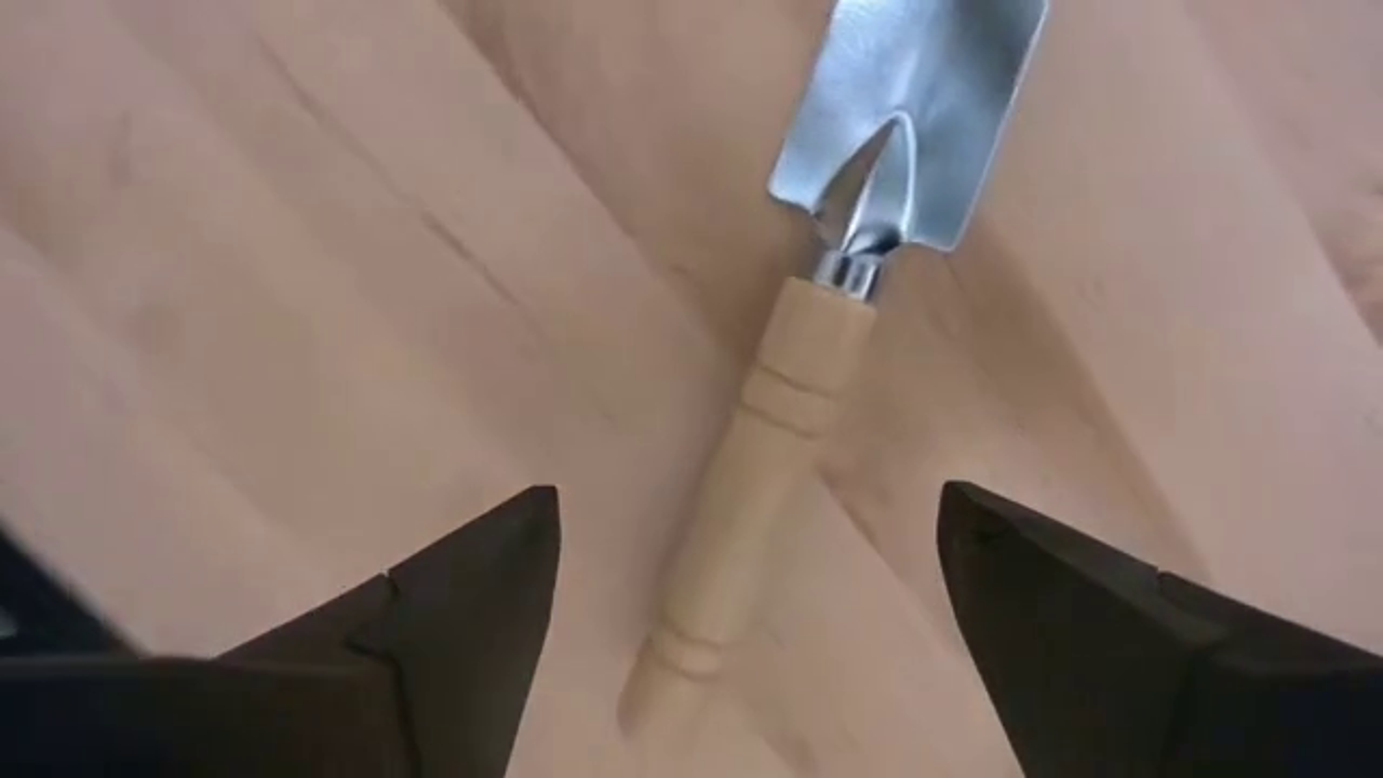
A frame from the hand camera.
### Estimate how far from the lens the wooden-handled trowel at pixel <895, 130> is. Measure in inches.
4.5 inches

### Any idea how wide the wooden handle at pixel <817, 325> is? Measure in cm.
1.5 centimeters

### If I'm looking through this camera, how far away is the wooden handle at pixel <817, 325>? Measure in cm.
11.6 centimeters

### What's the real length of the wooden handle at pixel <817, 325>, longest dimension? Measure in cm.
8.3 centimeters

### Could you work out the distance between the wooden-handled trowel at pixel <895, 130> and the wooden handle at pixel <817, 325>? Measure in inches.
1.3 inches

